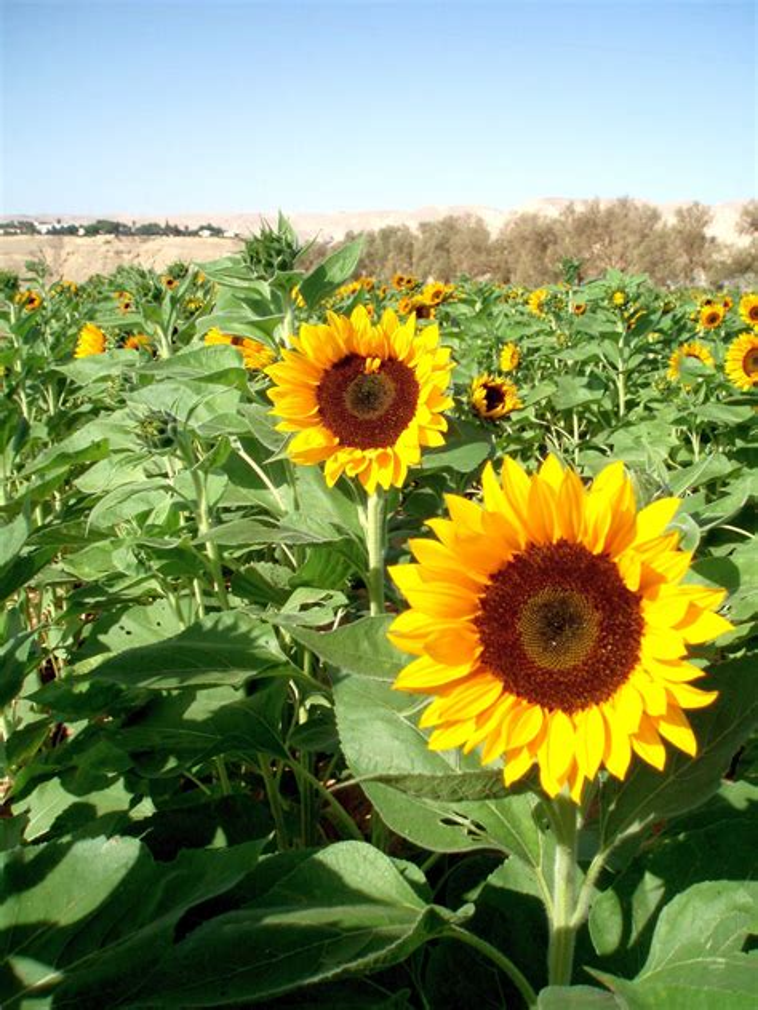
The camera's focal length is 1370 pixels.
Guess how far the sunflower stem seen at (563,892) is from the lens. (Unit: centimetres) 70.8 cm.
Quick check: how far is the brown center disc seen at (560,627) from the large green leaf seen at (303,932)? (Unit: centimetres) 18.9 cm.
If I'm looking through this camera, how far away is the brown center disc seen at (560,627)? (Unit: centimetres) 65.5 cm.
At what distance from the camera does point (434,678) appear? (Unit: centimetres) 65.4 cm.
